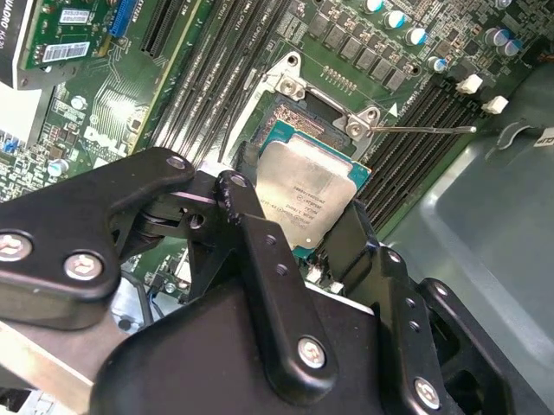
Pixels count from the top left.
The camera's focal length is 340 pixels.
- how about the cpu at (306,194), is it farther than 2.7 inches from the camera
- Yes
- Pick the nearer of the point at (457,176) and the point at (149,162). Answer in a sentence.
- Checking the point at (457,176) against the point at (149,162), the one with less depth is the point at (149,162).
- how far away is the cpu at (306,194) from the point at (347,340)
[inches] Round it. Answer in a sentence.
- The direct distance between the point at (347,340) and the cpu at (306,194) works out to 3 inches.
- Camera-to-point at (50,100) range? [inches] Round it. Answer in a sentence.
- The range from the camera to the point at (50,100) is 8 inches.
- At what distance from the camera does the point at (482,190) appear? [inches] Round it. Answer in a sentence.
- Along the camera's viewing axis, the point at (482,190) is 8 inches out.
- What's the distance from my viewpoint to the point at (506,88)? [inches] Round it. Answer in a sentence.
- Relative to the camera, the point at (506,88) sits at a depth of 8 inches.
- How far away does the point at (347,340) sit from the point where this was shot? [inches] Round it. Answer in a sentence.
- The z-distance from the camera to the point at (347,340) is 3 inches.
